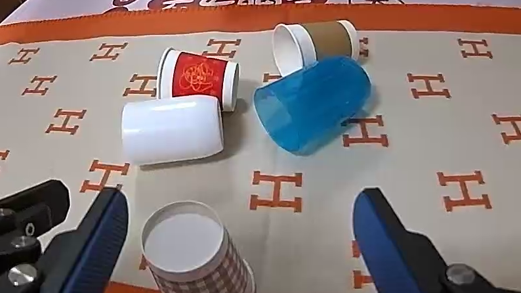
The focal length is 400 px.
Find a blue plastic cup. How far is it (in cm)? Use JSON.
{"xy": [306, 108], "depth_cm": 35.4}
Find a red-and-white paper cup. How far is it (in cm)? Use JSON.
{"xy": [186, 72], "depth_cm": 40.8}
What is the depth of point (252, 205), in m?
0.342
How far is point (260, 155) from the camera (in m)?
0.386
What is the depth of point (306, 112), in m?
0.354
